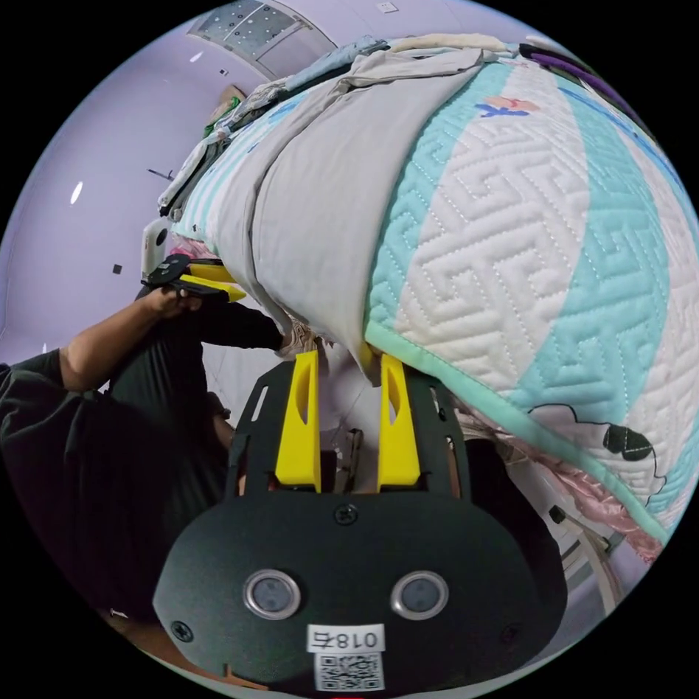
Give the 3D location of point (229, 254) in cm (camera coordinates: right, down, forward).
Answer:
(-16.3, -13.0, 24.3)

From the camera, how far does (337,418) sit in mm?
722

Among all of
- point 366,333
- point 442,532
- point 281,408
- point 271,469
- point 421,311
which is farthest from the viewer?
point 366,333

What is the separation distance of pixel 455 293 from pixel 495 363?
0.132ft

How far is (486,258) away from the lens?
78 mm

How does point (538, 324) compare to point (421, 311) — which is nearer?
point (538, 324)

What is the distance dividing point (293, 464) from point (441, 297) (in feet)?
0.321

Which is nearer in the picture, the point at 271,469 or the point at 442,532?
the point at 442,532

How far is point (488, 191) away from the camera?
0.069 metres

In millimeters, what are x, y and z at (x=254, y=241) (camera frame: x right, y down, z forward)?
(-102, -116, 194)

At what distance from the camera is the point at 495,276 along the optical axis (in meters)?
0.077

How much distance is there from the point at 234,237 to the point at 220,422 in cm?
28.1

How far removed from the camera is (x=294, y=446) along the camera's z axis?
0.068 metres

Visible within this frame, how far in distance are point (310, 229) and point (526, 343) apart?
15.3cm

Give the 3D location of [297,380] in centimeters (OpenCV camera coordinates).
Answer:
(-2.4, 1.4, 9.5)

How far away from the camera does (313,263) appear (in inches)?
5.78

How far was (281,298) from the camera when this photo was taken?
0.663 feet

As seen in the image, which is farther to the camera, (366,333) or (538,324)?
(366,333)

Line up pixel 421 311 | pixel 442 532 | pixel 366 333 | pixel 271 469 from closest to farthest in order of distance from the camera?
pixel 442 532 < pixel 271 469 < pixel 421 311 < pixel 366 333

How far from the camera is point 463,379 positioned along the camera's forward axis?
4.15 inches

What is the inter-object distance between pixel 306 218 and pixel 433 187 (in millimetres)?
94

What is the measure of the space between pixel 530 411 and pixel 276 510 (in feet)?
0.394

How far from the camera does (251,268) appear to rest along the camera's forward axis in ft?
0.722
